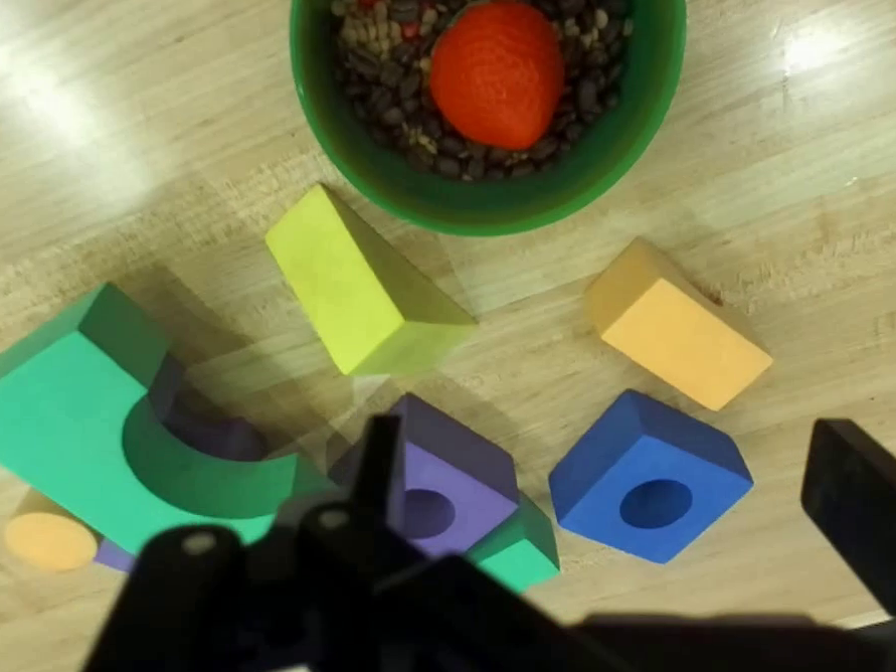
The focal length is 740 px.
what is distance of the purple block @ (472, 494) to the camera -> Looks like 0.373 m.
How long is the orange block @ (682, 338) physically? -> About 0.083 m, I think.
wondering how long the yellow-green wedge is -> My estimate is 0.096 m.
Find the distance between the blue block @ (657, 503) and the camera. -> The depth is 0.394 m.
Which would the camera see as farther away: the green bowl or the orange block @ (682, 338)? -> The orange block, it's more distant.
how wide would u say the orange block @ (682, 338) is -> About 0.040 m across.
Verify: width of the blue block @ (657, 503) > 0.04 m? -> yep
What's the distance to the yellow-green wedge from the camera position? -> Roughly 0.305 m.
